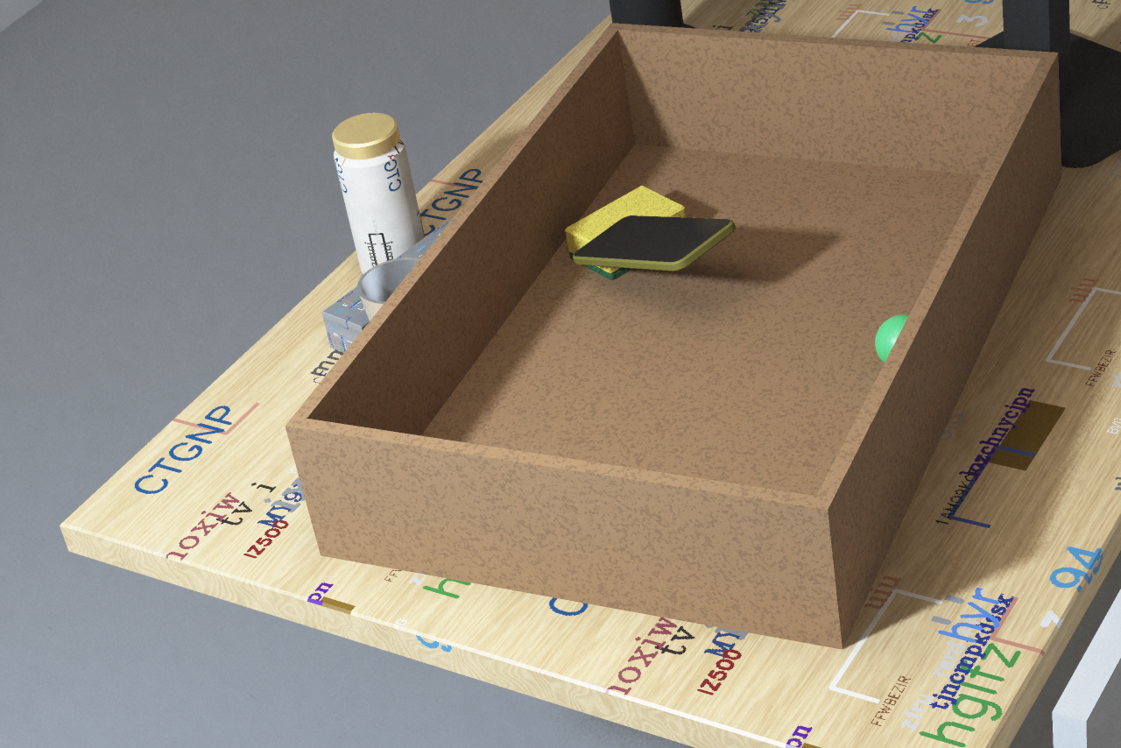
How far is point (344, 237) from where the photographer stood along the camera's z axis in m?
3.640

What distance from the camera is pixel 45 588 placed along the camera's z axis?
3.026 meters

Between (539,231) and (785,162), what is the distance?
0.248 metres

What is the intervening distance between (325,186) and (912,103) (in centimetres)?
197.1

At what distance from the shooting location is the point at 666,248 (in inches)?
71.02

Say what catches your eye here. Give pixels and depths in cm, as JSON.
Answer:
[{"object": "phone", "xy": [654, 243], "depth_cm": 182.5}]

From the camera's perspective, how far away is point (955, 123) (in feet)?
6.340

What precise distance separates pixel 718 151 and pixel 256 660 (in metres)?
1.102

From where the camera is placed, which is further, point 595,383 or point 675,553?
point 595,383

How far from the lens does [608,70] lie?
6.588 feet

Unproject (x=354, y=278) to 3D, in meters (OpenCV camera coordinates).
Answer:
(-0.178, -0.083, 1.975)

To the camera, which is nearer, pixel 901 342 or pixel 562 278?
pixel 901 342

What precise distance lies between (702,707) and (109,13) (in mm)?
3264

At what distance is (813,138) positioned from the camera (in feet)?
6.564

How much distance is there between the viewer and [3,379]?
3.453 metres

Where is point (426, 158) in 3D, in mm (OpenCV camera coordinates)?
(-224, -360, 3809)

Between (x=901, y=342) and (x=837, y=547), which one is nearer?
(x=837, y=547)

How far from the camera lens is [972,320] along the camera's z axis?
1.718 metres
